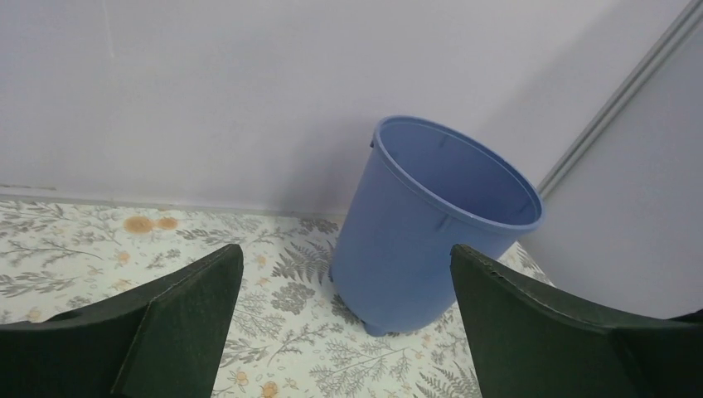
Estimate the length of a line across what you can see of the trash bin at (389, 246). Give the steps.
True span ≈ 32.0 cm
Edges: (335, 286), (486, 149)
Span in pixels = √((486 − 335)² + (286 − 149)²) = 204 px
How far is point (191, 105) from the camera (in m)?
0.513
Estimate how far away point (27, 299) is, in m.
0.411
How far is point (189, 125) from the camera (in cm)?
53.2
